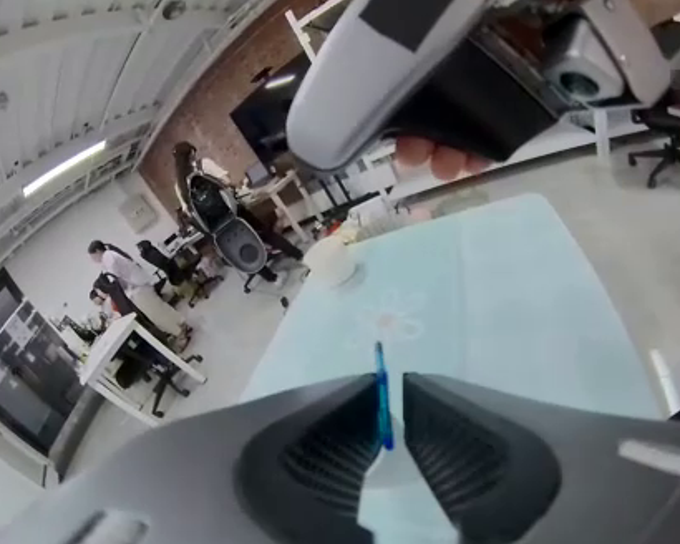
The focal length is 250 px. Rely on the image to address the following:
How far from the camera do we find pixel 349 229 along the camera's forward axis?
1.951 m

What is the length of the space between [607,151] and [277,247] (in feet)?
10.169

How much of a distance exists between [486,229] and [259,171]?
10.112 feet

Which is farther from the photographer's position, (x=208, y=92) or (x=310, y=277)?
(x=208, y=92)

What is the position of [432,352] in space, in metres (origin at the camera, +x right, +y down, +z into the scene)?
(0.125, 0.115, 0.325)

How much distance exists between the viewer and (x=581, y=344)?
0.201 m

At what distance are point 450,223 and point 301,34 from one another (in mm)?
2168

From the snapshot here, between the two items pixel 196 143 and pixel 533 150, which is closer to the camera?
pixel 533 150

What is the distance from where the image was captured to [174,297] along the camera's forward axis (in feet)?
15.562

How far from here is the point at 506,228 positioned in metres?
0.410

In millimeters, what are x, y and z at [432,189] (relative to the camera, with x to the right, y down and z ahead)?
(879, -805, 2231)

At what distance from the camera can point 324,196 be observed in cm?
327.4

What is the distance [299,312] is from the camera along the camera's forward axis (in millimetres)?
570

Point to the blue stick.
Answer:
(383, 397)

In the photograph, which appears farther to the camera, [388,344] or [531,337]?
[388,344]

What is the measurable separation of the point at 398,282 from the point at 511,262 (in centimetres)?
21.1

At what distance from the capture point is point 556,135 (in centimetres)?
151.5

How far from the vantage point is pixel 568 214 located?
1138 mm
